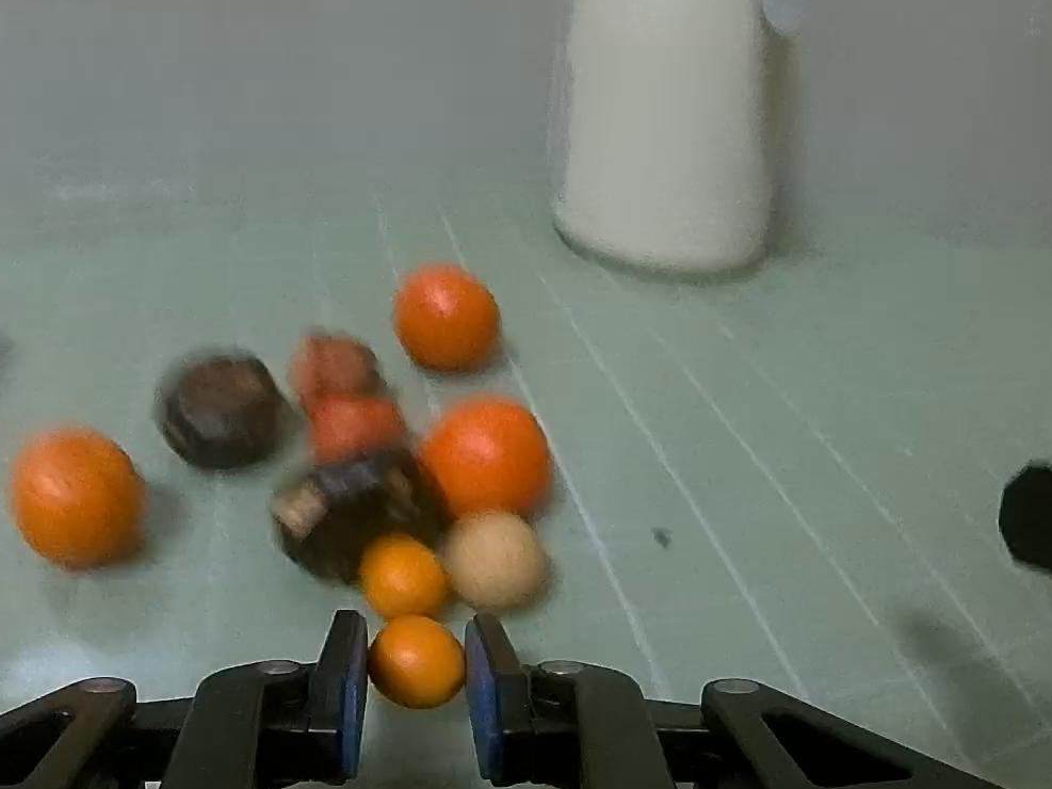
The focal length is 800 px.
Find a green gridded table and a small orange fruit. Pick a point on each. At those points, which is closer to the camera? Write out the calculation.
Green gridded table: pixel (792, 452), depth ≈ 27.1 cm
Small orange fruit: pixel (416, 662), depth ≈ 13.5 cm
Compare the depths: 13.5 < 27.1
Closer to the camera: small orange fruit
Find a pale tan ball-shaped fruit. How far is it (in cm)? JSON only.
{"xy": [496, 561], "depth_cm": 18.8}
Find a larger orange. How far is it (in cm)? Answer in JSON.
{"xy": [485, 454], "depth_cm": 21.1}
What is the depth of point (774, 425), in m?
0.286
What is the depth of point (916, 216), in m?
0.517
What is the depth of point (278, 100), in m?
0.450
